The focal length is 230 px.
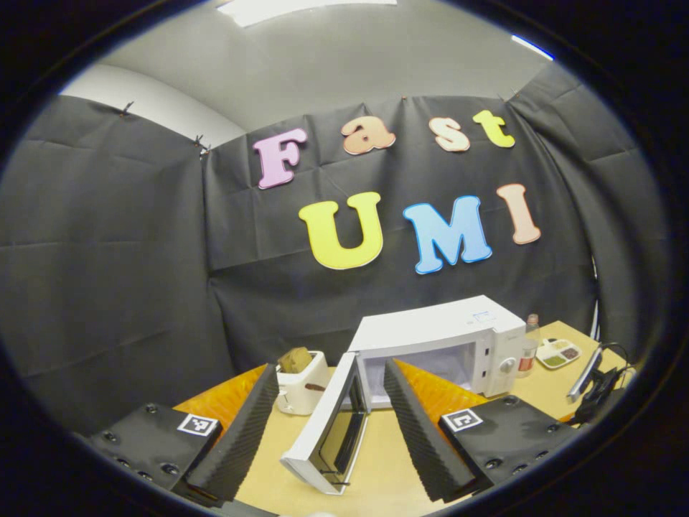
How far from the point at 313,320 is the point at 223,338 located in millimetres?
444

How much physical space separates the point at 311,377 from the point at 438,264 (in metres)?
0.668

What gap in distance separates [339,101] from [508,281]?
2.283 metres

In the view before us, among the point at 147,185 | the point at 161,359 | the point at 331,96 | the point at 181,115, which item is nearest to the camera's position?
the point at 161,359

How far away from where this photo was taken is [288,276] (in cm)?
93.1

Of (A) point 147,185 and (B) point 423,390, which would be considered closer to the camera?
(B) point 423,390

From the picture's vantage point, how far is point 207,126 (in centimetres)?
144.0

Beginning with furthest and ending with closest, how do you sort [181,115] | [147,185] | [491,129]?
[181,115] > [491,129] > [147,185]

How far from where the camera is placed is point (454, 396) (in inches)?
3.44

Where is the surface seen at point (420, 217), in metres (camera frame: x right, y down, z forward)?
(0.316, -0.190, 0.904)

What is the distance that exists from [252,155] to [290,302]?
879 mm

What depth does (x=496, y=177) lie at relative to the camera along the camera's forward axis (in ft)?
2.834

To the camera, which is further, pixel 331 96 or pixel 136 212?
pixel 331 96

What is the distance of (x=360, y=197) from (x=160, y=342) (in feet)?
3.419

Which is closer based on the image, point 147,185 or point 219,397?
point 219,397

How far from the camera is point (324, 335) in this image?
2.975 feet

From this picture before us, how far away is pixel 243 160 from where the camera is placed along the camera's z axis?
1023 mm

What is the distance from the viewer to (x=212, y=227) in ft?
3.185

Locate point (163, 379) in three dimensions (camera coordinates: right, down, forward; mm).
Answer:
(-650, 509, 529)

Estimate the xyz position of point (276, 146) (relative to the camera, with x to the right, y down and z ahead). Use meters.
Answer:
(-0.338, -0.665, 1.021)

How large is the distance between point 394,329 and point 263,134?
49.03 inches

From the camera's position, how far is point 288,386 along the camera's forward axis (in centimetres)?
52.4

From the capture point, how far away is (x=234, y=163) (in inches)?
40.40
